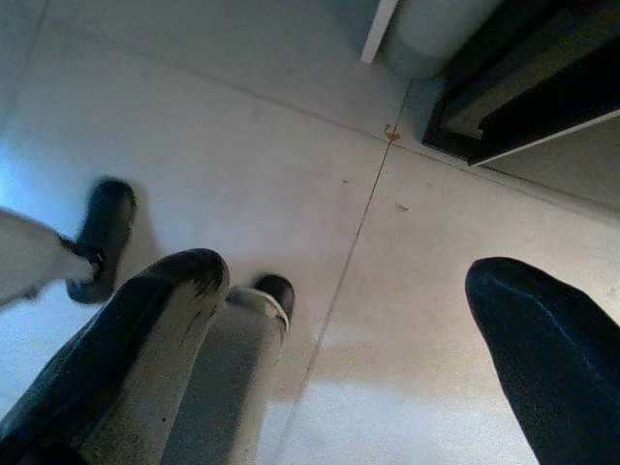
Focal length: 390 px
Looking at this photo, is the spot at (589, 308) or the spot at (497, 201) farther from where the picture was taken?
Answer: The spot at (497, 201).
